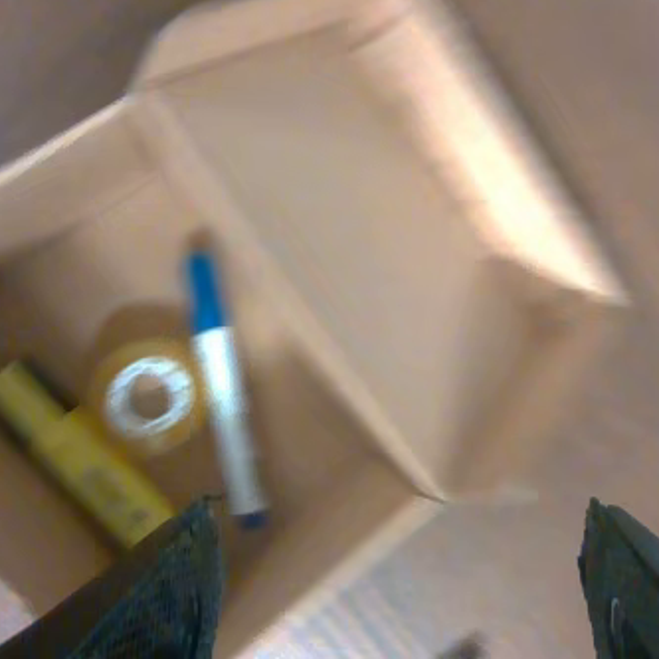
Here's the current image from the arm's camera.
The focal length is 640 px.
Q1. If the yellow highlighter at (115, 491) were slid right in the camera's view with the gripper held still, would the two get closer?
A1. yes

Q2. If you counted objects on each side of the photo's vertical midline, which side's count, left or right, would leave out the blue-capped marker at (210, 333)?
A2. right

